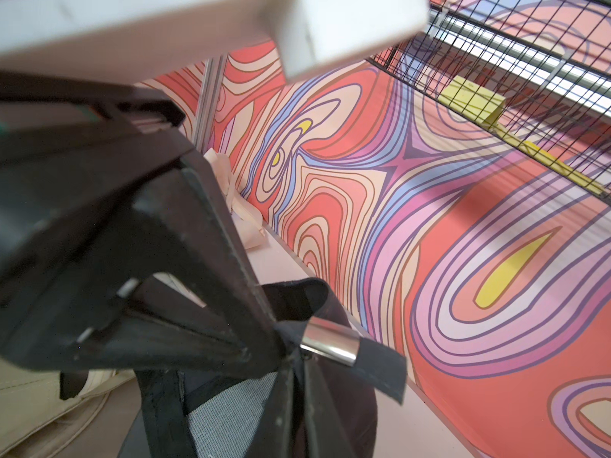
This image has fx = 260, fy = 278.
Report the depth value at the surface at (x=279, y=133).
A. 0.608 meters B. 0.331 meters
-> A
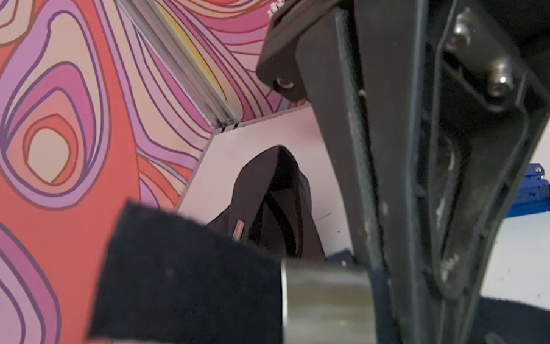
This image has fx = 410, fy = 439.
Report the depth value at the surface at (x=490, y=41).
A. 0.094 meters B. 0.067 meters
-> A
